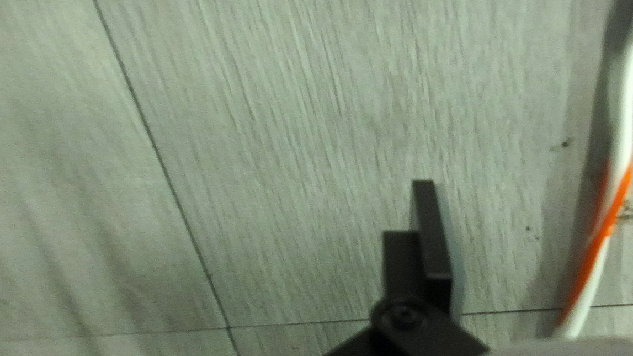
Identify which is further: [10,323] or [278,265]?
[10,323]

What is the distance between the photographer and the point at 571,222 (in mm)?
208

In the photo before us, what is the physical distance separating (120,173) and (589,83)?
0.603ft

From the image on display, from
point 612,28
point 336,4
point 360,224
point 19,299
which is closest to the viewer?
point 612,28

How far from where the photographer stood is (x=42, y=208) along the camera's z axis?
0.900ft

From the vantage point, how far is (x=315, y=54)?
20.9cm

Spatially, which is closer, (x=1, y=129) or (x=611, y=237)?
(x=611, y=237)

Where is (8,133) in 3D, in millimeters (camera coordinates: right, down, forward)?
(-127, -18, 261)

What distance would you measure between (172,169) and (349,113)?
79mm

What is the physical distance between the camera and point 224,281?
26.5cm

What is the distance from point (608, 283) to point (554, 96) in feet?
0.253

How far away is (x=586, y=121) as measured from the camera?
0.192 meters

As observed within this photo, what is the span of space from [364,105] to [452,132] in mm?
33

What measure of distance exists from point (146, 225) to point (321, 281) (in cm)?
7.9

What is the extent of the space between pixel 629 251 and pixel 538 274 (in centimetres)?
3.4

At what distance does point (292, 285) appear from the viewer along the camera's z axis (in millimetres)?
255

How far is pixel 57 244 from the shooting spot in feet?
0.922

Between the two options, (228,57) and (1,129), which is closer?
(228,57)

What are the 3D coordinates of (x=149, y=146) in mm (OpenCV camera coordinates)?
(-66, -12, 244)

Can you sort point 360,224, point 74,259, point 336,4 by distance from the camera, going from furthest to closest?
point 74,259 → point 360,224 → point 336,4

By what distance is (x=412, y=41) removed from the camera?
0.649 feet

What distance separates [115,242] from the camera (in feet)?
0.889

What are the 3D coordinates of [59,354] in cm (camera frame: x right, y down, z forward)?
(-13.1, 9.1, 31.5)
